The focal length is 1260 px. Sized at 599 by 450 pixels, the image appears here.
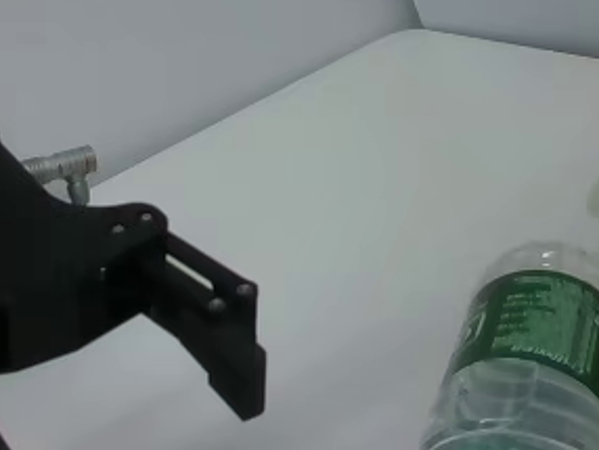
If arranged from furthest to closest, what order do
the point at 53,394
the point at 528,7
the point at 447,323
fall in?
1. the point at 528,7
2. the point at 53,394
3. the point at 447,323

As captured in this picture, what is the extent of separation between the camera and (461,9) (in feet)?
2.938

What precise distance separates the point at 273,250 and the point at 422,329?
150mm

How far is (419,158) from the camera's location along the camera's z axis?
73.5 cm

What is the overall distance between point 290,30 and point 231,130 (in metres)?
0.096

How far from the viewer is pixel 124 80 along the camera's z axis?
0.897 metres

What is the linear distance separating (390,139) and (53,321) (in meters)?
0.453

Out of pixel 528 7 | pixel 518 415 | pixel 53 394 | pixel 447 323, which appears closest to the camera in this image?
pixel 518 415

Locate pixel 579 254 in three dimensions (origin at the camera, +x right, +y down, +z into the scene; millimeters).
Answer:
(101, 11, 461)

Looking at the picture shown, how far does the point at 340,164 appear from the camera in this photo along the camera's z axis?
768 mm

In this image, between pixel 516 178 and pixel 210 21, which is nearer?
pixel 516 178

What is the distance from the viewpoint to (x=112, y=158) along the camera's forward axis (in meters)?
0.911

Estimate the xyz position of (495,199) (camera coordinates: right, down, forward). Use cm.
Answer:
(10.0, -1.3, 65.0)

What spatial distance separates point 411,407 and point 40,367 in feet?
0.777

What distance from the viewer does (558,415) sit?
395mm

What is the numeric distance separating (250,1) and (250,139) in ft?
0.374

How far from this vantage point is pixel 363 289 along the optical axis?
2.018 ft

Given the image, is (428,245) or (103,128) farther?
(103,128)

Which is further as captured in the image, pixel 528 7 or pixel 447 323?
pixel 528 7

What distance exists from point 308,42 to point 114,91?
15.4cm

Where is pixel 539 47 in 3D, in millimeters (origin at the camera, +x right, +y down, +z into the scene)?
(159, -118, 833)

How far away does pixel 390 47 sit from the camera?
0.942 m

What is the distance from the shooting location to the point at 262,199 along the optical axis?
0.760 meters
